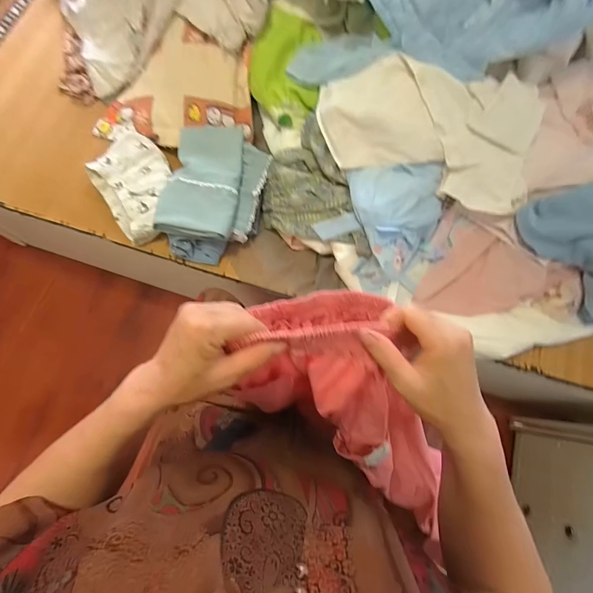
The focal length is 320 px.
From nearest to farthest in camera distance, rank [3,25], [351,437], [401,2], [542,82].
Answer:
[351,437] → [401,2] → [542,82] → [3,25]

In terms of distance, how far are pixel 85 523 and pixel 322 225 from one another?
0.60 m

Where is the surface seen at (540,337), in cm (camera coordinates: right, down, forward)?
(51.7, 8.8, 69.1)

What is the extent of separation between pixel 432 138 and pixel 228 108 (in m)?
0.43

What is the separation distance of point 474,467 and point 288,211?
0.57 m

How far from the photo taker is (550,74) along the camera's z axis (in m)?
0.64

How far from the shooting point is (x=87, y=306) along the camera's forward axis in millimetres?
1094

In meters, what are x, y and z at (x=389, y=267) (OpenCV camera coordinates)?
(0.191, -0.060, 0.672)

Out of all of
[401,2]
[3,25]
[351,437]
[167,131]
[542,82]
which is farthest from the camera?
[3,25]

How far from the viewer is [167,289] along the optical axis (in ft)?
3.63

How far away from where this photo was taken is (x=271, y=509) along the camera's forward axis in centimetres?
25.8

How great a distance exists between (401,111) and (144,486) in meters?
0.70

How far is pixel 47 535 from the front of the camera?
0.20 metres

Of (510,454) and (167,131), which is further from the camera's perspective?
(510,454)

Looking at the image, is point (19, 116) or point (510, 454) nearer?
point (19, 116)

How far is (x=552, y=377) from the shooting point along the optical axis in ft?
2.33

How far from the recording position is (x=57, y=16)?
877 mm

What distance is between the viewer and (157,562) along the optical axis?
7.78 inches

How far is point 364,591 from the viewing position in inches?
8.91

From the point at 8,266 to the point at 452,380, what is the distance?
1375 mm

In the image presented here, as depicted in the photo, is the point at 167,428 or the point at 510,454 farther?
the point at 510,454

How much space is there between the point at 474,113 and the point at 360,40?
10.45 inches

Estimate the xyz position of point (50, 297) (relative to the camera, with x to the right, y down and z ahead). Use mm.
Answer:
(-842, 6, 1078)
